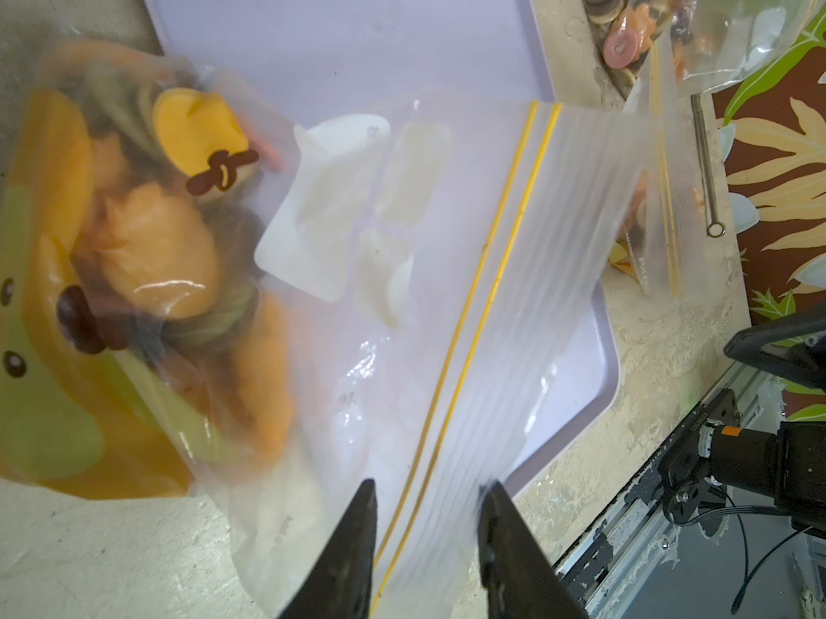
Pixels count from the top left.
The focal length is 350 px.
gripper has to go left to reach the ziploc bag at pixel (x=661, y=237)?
no
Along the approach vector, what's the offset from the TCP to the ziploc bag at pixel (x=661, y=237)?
208 mm in the pointing direction.
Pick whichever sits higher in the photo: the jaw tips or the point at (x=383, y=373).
The point at (x=383, y=373) is higher in the photo.
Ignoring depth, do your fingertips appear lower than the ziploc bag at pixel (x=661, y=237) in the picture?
Yes.
